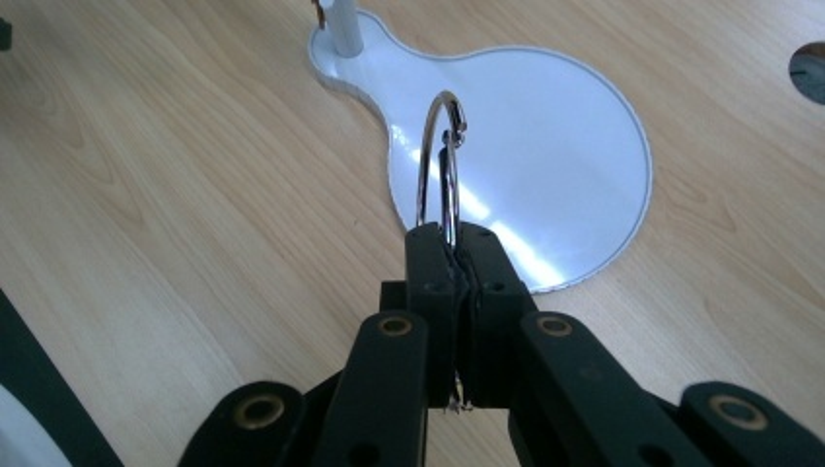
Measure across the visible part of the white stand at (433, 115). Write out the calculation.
Real size ≈ 24.8 cm
Opposite edges: (310, 54), (641, 219)
Apparent size = √((641 - 310)² + (219 - 54)²) = 370 px
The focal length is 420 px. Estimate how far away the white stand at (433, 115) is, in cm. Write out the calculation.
Distance from the camera = focal length · real size / apparent size = 420 · 24.8 / 370 = 28.2 cm
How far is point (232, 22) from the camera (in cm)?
32.1
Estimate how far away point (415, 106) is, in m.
0.29
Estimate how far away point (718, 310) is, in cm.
26.2
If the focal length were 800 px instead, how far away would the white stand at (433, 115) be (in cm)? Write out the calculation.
Distance from the camera = focal length · real size / apparent size = 800 · 24.8 / 370 = 53.6 cm
